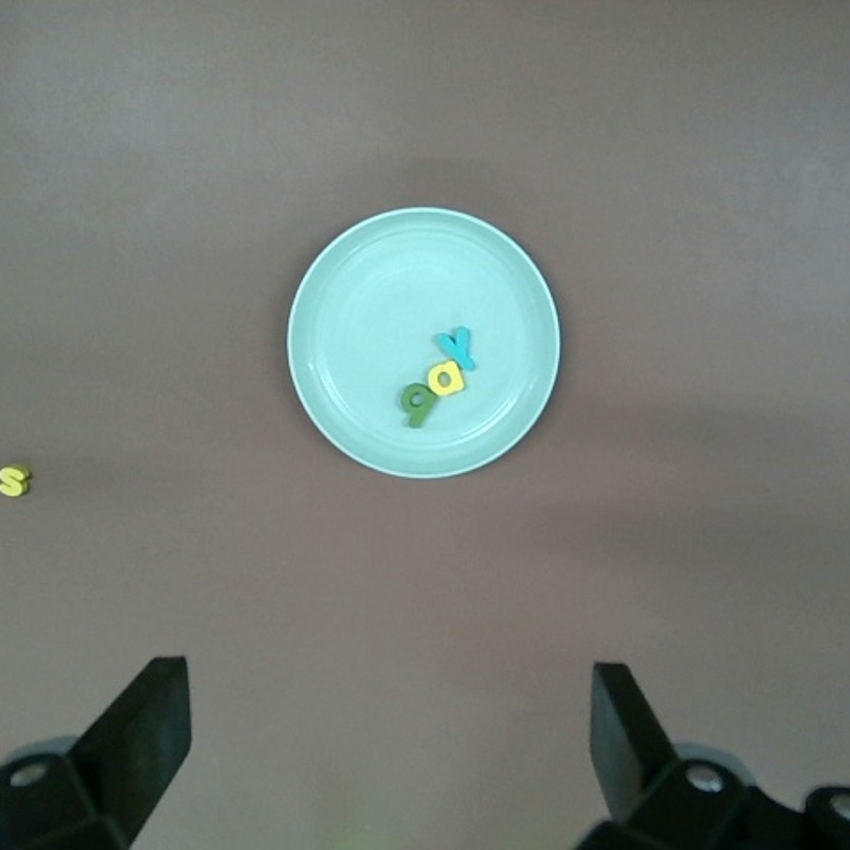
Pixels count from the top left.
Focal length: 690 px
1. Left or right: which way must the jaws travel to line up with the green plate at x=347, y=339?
left
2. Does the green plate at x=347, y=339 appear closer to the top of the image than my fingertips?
yes
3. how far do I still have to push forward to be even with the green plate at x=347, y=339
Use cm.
approx. 36.8cm
